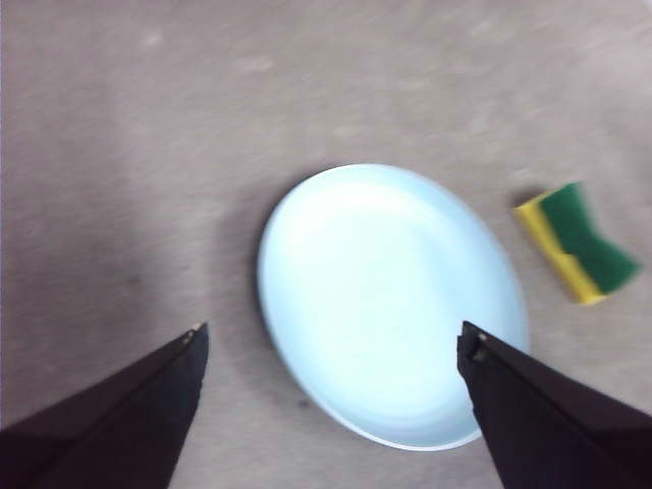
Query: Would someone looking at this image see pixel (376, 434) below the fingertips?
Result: yes
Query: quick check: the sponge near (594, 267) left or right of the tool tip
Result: right
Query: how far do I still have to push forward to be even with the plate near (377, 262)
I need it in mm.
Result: 204 mm
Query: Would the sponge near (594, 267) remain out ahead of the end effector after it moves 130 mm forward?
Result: yes
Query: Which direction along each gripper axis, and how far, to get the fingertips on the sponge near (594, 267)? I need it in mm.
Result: 226 mm right; 87 mm down; 256 mm forward
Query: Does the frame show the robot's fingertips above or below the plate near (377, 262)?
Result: below
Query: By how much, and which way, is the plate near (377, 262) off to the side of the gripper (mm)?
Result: 32 mm right
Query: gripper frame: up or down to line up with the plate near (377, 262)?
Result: down
